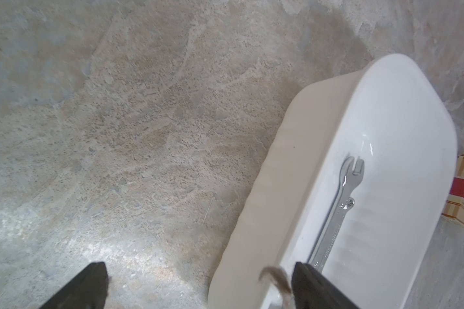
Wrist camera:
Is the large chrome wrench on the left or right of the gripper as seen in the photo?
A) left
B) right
B

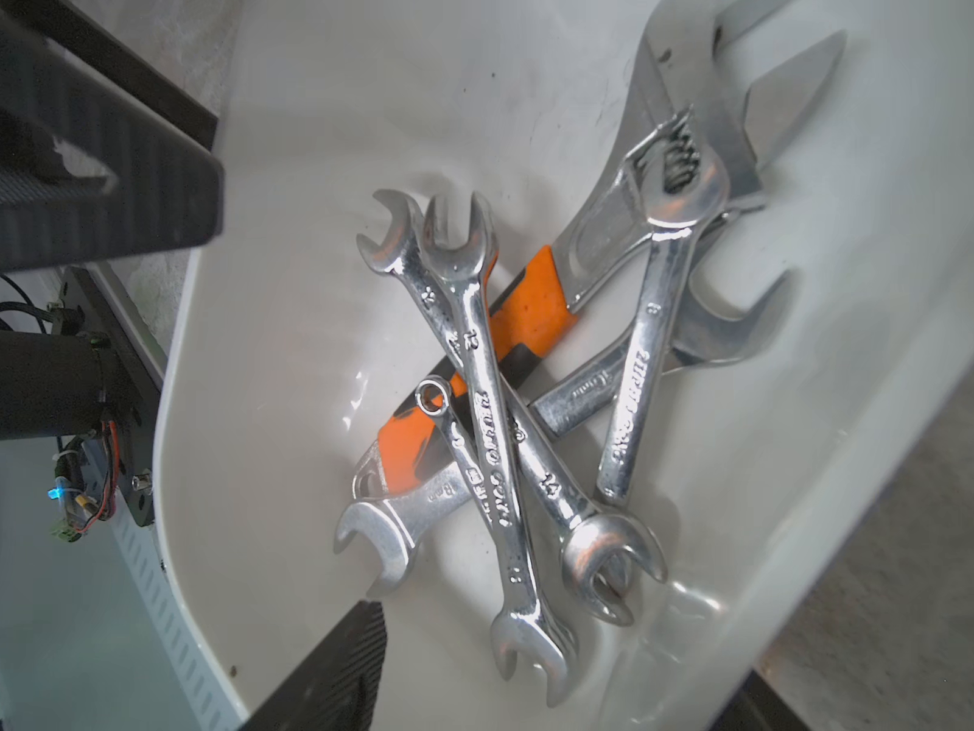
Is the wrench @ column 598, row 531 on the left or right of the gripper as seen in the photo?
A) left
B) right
B

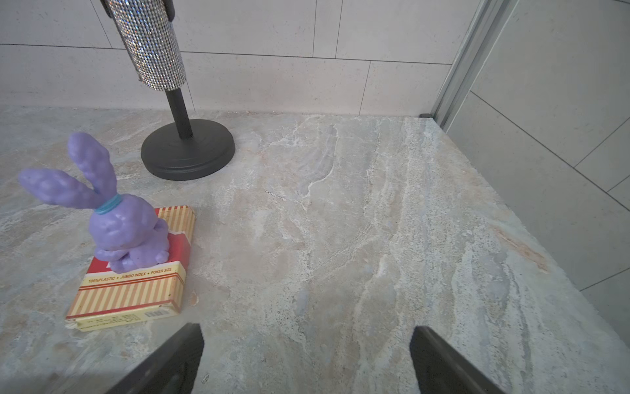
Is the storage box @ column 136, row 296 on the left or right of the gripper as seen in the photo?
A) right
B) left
B

